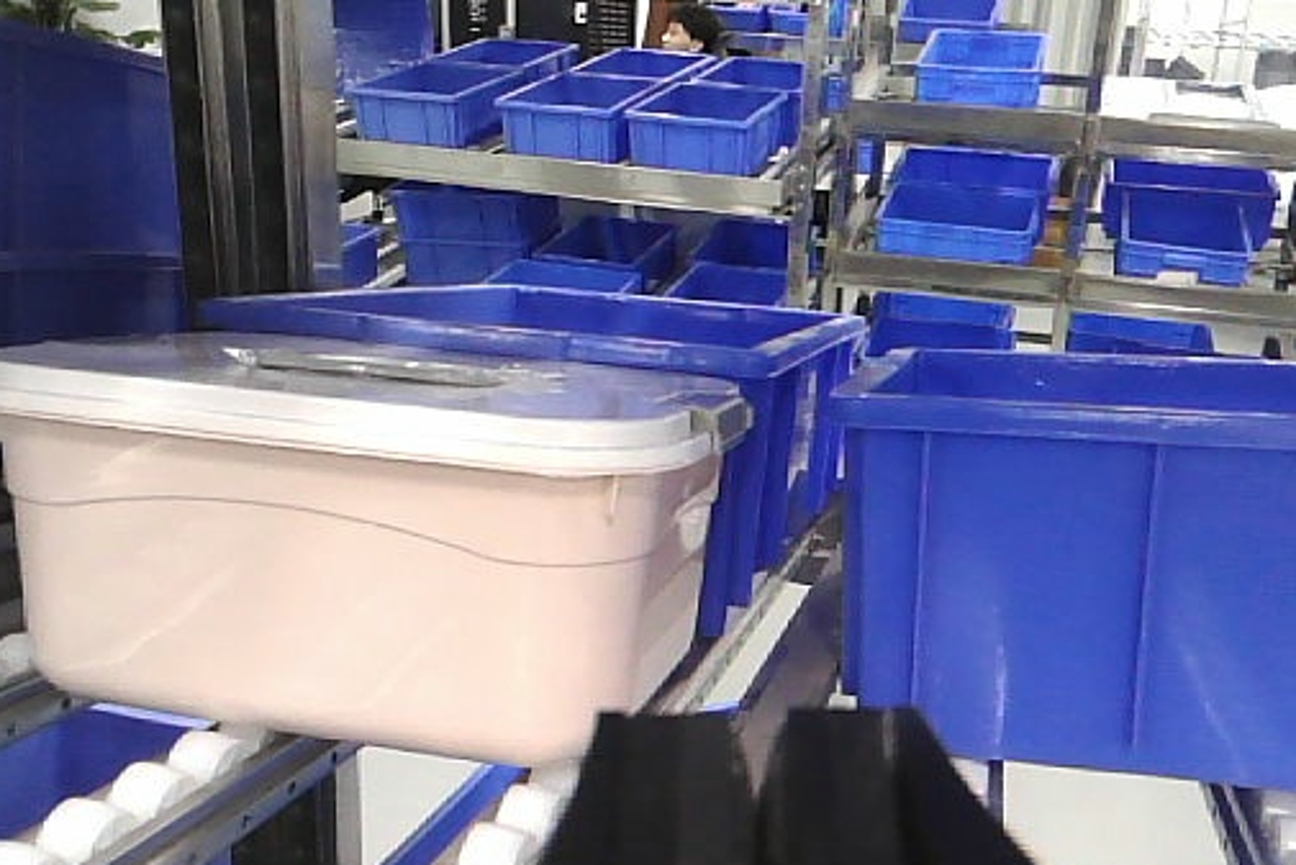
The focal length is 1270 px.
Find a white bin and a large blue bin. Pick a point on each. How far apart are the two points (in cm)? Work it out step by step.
White bin: pixel (334, 560), depth ~ 51.2 cm
Large blue bin: pixel (1210, 571), depth ~ 55.6 cm
Offset across the image ~ 36.7 cm
Depth offset = 55.6 - 51.2 = 4.4 cm
Straight-line distance = sqrt(offset across the image**2 + depth offset**2) = sqrt(36.7**2 + 4.4**2) = 37.0 cm
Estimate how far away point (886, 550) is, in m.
0.586
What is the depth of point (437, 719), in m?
0.521
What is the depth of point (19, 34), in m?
0.867
